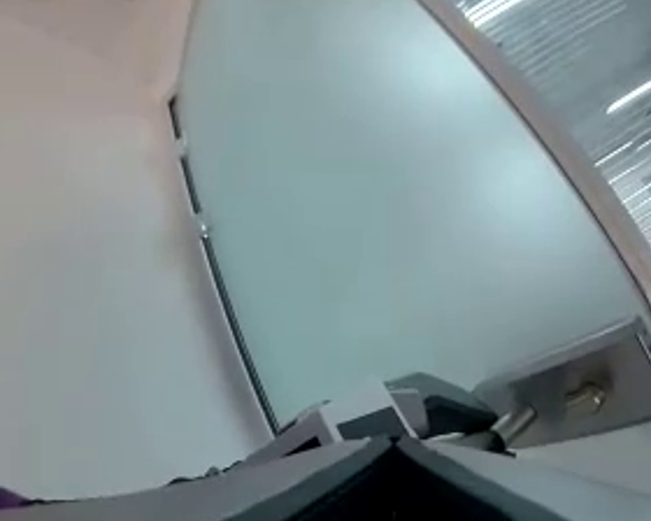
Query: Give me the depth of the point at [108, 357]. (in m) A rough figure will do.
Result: About 0.72 metres
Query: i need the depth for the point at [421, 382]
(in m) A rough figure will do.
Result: About 0.25 metres
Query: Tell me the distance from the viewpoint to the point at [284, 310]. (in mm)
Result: About 876 millimetres
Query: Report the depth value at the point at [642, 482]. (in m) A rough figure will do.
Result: About 0.42 metres
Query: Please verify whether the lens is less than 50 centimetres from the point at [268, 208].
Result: No
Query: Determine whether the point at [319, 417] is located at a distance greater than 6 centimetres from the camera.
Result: Yes
